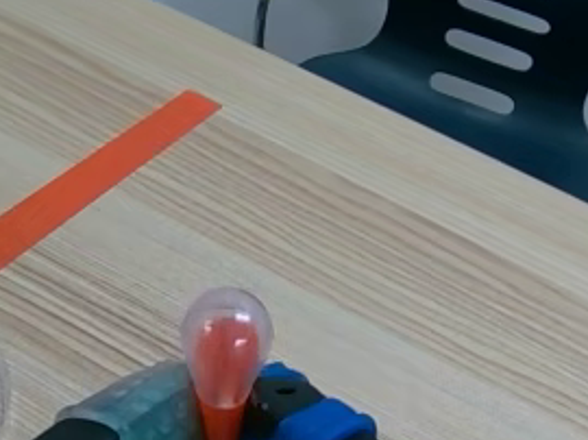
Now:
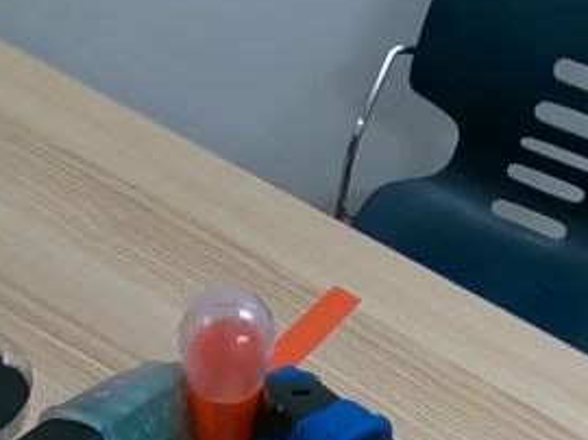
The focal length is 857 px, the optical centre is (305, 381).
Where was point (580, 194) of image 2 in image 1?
[527, 61]
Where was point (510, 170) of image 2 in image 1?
[448, 37]
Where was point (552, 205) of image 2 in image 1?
[496, 77]
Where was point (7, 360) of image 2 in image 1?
out of view
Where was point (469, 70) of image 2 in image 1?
out of view
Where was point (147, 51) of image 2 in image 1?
out of view
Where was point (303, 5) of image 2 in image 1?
out of view
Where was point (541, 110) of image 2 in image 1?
out of view
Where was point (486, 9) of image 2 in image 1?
out of view
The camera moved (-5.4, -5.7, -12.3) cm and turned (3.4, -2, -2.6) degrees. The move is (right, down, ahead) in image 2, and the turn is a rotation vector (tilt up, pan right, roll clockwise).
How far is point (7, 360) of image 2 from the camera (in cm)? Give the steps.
In image 1: out of view, so can't triangulate
Depth: about 43.7 cm
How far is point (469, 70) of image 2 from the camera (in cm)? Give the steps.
In image 1: out of view, so can't triangulate
Depth: about 104.5 cm
